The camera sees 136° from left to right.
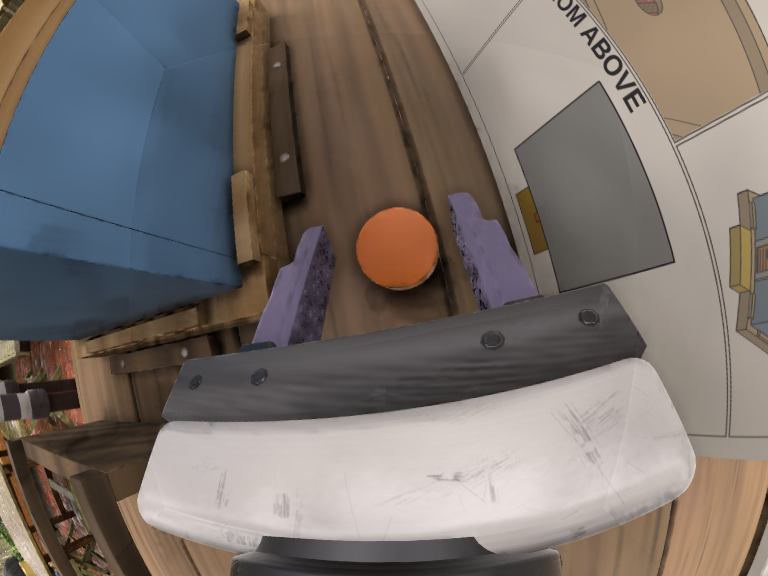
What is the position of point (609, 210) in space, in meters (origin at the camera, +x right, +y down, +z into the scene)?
(0.086, -0.030, 0.101)

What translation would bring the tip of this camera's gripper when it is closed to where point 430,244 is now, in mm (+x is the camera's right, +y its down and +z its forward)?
(20, 8, 2)

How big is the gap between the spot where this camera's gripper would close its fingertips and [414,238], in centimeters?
1.3

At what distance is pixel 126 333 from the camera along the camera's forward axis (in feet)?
0.533

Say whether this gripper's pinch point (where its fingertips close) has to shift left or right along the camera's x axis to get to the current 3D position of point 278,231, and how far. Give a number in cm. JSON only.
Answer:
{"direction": "left", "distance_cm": 6.3}

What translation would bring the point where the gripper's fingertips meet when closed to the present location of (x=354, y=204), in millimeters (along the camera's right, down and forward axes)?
(-19, -19, 30)

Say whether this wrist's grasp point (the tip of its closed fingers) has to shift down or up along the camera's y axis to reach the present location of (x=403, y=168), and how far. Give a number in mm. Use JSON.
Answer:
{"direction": "up", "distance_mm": 40}

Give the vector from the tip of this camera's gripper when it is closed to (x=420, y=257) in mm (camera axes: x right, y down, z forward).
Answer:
(15, 14, 2)

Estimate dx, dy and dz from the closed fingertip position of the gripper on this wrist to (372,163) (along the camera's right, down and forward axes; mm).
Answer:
(-9, -45, 30)

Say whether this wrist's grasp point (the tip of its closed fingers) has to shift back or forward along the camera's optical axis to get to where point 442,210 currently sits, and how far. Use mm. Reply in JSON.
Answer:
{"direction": "forward", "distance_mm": 20}

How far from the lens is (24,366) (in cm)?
162.7

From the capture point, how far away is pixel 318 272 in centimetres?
12.9

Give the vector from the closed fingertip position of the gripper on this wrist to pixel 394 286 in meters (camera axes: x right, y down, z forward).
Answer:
(0.003, 0.028, 0.003)

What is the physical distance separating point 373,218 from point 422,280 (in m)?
0.039

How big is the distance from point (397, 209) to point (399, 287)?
3.8 centimetres

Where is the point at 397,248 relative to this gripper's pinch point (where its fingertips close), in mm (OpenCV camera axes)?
(4, 9, 5)

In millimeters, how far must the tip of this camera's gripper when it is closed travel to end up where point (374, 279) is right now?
26

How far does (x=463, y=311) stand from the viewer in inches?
6.45

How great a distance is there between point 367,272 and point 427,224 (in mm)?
37

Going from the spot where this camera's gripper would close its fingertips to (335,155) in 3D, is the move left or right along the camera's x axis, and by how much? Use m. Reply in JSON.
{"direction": "left", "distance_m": 0.032}
